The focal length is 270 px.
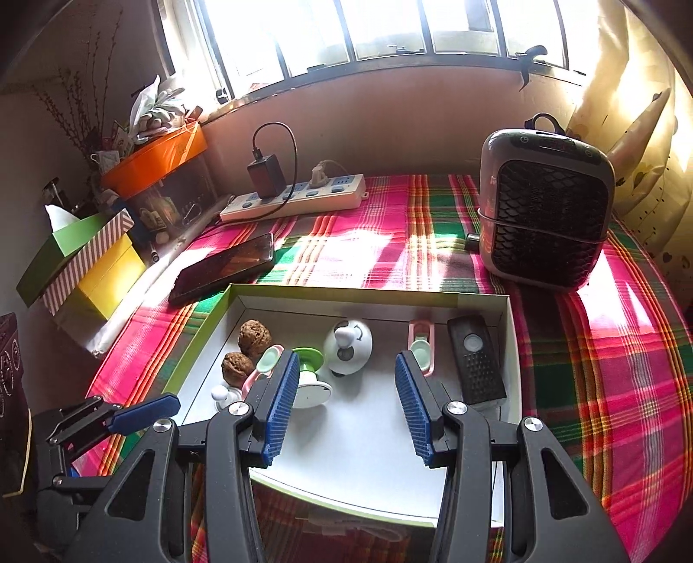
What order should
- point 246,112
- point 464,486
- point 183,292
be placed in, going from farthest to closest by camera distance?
point 246,112, point 183,292, point 464,486

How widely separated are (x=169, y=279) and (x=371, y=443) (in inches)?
15.01

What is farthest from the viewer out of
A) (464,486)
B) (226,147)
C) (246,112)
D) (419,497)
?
(226,147)

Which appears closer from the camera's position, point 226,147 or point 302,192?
point 302,192

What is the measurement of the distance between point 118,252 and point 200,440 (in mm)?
483

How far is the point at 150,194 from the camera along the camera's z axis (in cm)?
42.4

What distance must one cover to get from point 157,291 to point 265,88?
17.33 inches

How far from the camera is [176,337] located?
261 mm

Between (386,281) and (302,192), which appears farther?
(302,192)

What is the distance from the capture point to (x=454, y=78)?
0.32 metres

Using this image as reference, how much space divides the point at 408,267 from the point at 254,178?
29.4 cm

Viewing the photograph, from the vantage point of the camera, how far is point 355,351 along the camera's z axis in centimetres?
17.6

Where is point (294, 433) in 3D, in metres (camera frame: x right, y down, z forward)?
(-0.034, 0.098, 0.162)

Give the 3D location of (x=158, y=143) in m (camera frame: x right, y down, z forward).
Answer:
(-0.351, -0.277, 0.355)

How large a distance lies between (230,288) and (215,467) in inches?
8.23

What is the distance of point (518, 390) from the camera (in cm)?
11.6

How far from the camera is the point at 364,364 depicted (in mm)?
175

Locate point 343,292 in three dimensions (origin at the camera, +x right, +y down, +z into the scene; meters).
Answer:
(-0.001, 0.002, 0.204)

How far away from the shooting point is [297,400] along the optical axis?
0.16 metres

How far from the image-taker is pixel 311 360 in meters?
0.18

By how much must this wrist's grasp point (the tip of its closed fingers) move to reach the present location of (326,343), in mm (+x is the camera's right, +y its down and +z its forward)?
(-14, 2, 64)

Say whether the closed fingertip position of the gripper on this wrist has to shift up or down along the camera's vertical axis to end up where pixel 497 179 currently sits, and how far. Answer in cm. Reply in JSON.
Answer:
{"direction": "up", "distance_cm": 11.7}

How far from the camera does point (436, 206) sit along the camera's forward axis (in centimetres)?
33.0

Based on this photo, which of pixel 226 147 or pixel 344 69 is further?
pixel 226 147

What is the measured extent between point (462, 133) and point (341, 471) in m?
0.51

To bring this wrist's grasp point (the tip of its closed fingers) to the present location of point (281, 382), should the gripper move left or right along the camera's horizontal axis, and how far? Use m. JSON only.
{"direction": "left", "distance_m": 0.025}

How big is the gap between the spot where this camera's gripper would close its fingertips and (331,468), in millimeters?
76
